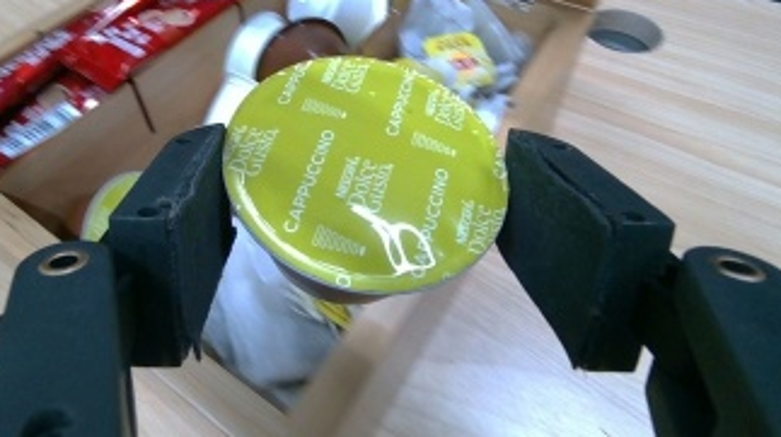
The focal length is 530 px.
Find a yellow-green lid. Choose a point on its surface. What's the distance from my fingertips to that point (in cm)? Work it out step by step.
Where the fingertips would meet: at (364, 180), depth ≈ 11.2 cm
Yellow-green lid: at (363, 167), depth ≈ 8.3 cm
Forward = object depth − fingertip depth = 8.3 − 11.2 = -2.9 cm
Right of the fingertips ≈ -0.2 cm
Down from the fingertips ≈ -0.4 cm
Distance = √(forward² + right² + down²) = √((-2.9)² + (-0.2)² + (-0.4)²) = 2.9 cm
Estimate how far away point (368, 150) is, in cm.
8.6
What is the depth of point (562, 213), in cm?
7.6
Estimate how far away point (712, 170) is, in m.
0.267
